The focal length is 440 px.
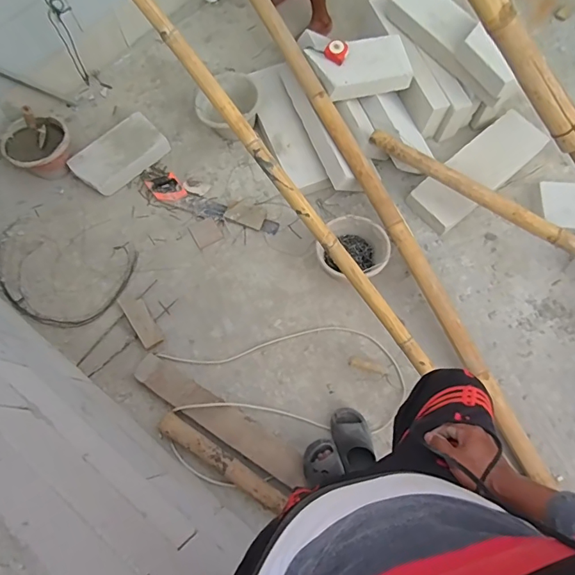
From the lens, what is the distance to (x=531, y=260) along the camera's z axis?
1.571 meters

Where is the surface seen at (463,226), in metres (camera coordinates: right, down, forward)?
(0.646, -0.221, 1.611)

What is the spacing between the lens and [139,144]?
1686 mm

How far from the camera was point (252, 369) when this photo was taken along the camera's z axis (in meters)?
1.495

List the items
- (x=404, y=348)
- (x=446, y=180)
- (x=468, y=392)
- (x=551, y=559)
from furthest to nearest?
1. (x=446, y=180)
2. (x=404, y=348)
3. (x=468, y=392)
4. (x=551, y=559)

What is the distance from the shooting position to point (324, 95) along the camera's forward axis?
1.592 meters

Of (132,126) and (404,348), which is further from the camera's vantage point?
(132,126)

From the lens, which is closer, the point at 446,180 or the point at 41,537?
the point at 41,537

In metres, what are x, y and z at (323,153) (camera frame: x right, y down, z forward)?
(0.131, -0.493, 1.618)

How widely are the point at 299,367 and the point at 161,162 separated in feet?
3.113

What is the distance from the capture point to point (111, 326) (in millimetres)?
1510

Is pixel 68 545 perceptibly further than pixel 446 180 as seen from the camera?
No

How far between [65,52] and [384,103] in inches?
48.08

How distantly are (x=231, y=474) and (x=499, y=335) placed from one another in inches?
39.08

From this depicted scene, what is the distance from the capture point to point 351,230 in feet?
5.031

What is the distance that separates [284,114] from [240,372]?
0.980 m

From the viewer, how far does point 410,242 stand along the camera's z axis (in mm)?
1453

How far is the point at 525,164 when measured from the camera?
168.1cm

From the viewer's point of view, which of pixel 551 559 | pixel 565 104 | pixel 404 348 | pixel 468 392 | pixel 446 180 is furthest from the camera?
pixel 446 180

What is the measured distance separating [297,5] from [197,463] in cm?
187.9

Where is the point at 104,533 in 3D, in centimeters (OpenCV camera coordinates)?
(-27.7, 37.3, 66.6)

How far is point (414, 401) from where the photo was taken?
0.837m

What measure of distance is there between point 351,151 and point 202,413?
1.018m
